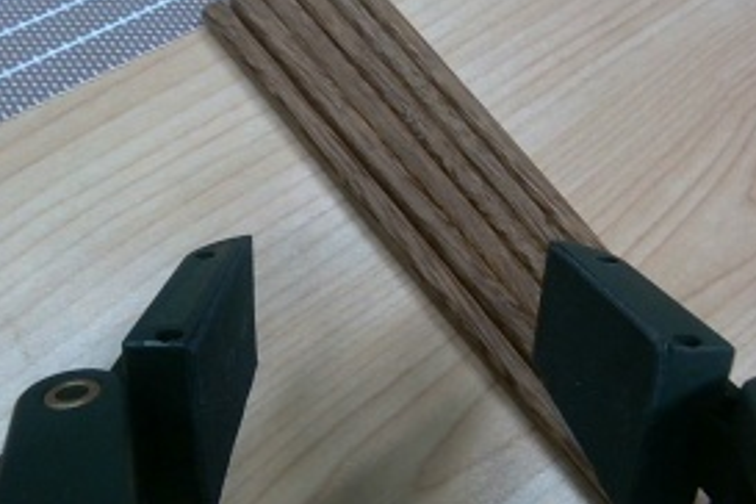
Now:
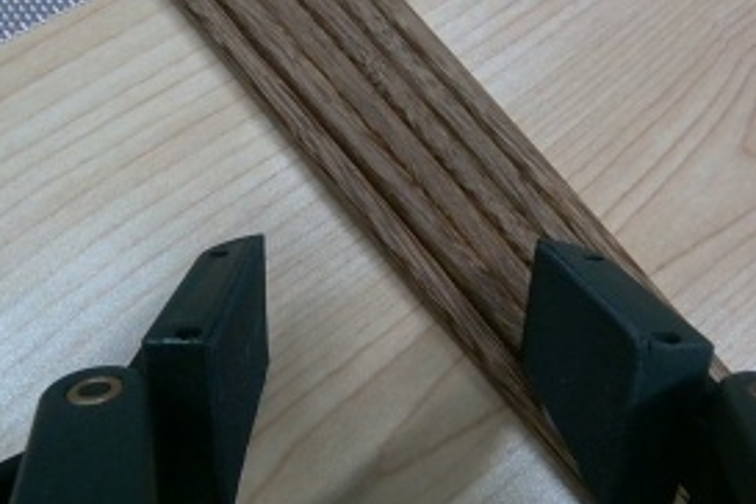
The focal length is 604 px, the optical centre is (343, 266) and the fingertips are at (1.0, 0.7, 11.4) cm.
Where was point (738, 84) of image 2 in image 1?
[742, 139]
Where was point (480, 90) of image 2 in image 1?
[508, 139]
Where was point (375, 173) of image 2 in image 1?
[415, 214]
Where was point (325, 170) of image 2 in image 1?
[369, 210]
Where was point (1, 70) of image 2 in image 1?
[75, 112]
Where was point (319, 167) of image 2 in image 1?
[364, 207]
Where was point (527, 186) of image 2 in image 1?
[552, 229]
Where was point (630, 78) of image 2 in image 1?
[644, 132]
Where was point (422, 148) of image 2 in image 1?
[457, 192]
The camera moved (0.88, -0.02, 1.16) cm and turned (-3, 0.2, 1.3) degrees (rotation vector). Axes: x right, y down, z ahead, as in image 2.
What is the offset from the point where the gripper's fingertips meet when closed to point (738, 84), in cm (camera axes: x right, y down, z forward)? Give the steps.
Same point in image 1: (742, 139)
Lens distortion: small
Corrected for the turn = (742, 139) rotated by (3, -0.2, -1.3) degrees = (741, 97)
Disparity in y = 97 - 84 = 13 px
Pixels from centre = 97 - 266 = -169 px
Depth = (focal length * move down - pixels from centre * move ahead) / disparity = (604 * (-0.02) - (-169) * 1.16) / 13 = (-12.08 - (-196.04)) / 13 = 183.96 / 13 = 14.2 cm
Right of the camera = (x - centre x) * depth / focal length = (738 - 343) * 14.2 / 604 = 9.3 cm
Down from the camera = (y - centre y) * depth / focal length = (84 - 266) * 14.2 / 604 = -4.3 cm
From the fingertips = (right, down, depth) - fingertips = (9.3, -4.3, 14.2) - (1.0, 0.7, 11.4) = (8.3, -5.0, 2.8) cm
Would closing now pinch that exact spot? no
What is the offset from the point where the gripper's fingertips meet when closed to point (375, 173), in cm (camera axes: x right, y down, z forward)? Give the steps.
Same point in image 1: (415, 214)
Lens distortion: small
Corrected for the turn = (415, 214) rotated by (3, -0.2, -1.3) degrees = (412, 180)
Disparity in x = 412 - 375 = 37 px
Pixels from centre = 412 - 343 = 69 px
Depth = (focal length * move right - pixels from centre * move ahead) / disparity = (604 * 0.88 - 69 * 1.16) / 37 = (531.52 - 80.04) / 37 = 451.48 / 37 = 12.2 cm
Right of the camera = (x - centre x) * depth / focal length = (375 - 343) * 12.2 / 604 = 0.6 cm
Down from the camera = (y - centre y) * depth / focal length = (173 - 266) * 12.2 / 604 = -1.9 cm
From the fingertips = (right, down, depth) - fingertips = (0.6, -1.9, 12.2) - (1.0, 0.7, 11.4) = (-0.4, -2.6, 0.8) cm
Would closing now pinch that exact spot? no
